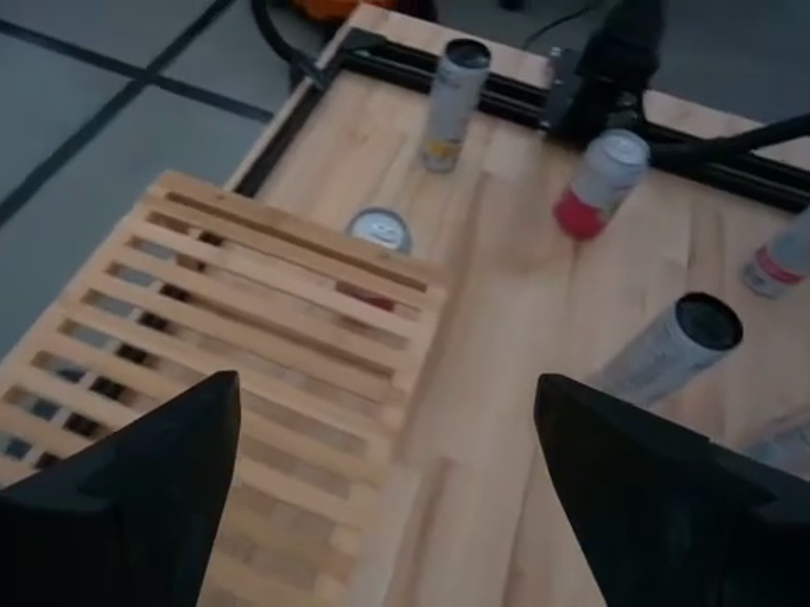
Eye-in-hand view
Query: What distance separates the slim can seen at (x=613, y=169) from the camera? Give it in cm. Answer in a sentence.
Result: The camera sees the slim can seen at (x=613, y=169) at a depth of 58.9 cm.
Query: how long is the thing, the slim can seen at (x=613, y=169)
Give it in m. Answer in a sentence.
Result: Along its longest axis, the slim can seen at (x=613, y=169) measures 0.133 m.
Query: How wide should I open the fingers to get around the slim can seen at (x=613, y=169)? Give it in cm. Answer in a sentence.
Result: In reality, the slim can seen at (x=613, y=169) is 6.4 cm wide.
